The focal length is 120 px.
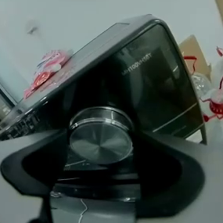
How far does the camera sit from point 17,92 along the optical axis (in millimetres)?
1371

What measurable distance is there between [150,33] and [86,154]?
118mm

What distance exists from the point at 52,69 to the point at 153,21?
0.998 ft

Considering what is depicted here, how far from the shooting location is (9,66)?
1102 mm

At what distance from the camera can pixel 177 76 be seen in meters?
0.10

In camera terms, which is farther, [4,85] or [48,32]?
[4,85]

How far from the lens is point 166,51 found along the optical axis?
82 mm

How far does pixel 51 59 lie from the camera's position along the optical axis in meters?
0.34

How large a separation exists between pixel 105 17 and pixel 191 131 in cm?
79.6

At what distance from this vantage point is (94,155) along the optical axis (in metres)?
0.11

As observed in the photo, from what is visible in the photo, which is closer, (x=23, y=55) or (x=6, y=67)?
(x=23, y=55)

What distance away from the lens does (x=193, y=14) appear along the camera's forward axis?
0.58 m

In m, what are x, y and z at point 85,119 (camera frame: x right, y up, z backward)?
(-0.021, -0.007, -0.099)

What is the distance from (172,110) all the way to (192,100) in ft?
0.08

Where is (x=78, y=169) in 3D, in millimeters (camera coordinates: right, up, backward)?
(-45, -87, -171)

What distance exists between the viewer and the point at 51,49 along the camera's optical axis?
0.73 meters

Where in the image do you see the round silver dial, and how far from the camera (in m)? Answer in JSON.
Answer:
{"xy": [100, 143], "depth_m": 0.107}

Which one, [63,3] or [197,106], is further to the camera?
[63,3]
